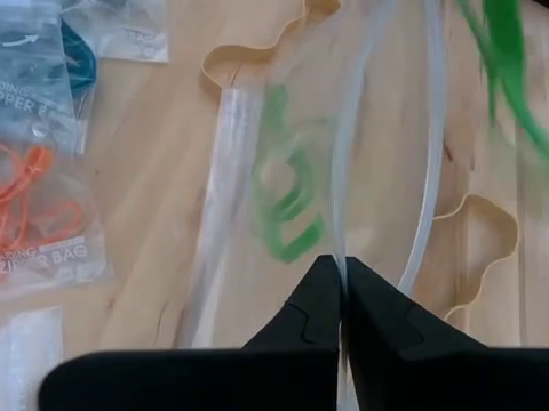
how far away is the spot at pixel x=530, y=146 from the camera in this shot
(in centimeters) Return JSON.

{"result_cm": 33.8}

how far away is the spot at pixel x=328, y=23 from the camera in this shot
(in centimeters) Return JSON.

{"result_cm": 32.8}

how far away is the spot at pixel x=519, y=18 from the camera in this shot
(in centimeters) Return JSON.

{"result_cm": 42.0}

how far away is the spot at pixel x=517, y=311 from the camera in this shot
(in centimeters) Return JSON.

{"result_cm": 26.4}

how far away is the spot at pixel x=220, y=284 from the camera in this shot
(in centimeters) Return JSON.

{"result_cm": 22.3}

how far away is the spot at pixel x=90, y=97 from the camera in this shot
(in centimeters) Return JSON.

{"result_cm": 24.1}

